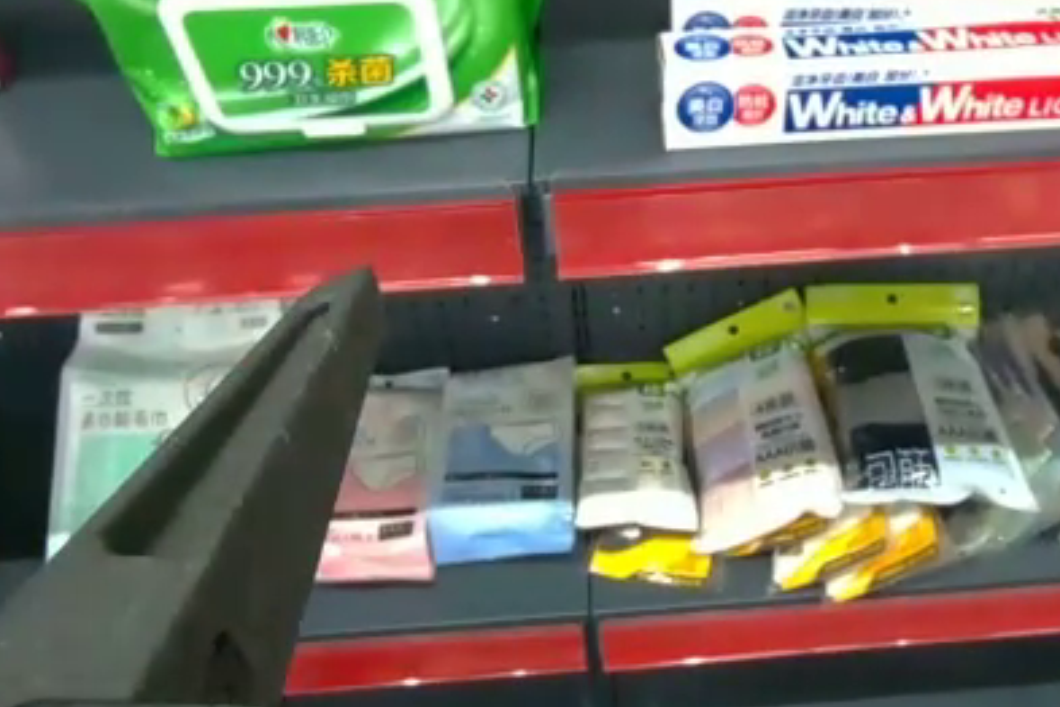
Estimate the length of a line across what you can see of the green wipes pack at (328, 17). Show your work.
Actual span ~ 18.0 cm
Edge pixels: (104, 28), (538, 8)
Span in pixels = sqrt((538 - 104)**2 + (28 - 8)**2) = 434 px
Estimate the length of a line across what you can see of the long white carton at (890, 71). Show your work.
Actual span ~ 4.5 cm
Edge pixels: (889, 30), (893, 135)
Span in pixels = sqrt((893 - 889)**2 + (135 - 30)**2) = 105 px
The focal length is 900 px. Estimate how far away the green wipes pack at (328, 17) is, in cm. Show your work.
Depth = focal length * actual span / span in pixels = 900 * 18.0 / 434 = 37.3 cm
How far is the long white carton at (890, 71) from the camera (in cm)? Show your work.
Depth = focal length * actual span / span in pixels = 900 * 4.5 / 105 = 38.6 cm
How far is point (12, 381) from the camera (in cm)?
82.0
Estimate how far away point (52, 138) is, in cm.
43.7
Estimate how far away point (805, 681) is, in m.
0.982
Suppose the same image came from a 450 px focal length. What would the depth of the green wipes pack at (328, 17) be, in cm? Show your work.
Depth = focal length * actual span / span in pixels = 450 * 18.0 / 434 = 18.7 cm
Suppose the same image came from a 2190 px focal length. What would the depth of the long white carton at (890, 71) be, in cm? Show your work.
Depth = focal length * actual span / span in pixels = 2190 * 4.5 / 105 = 93.9 cm
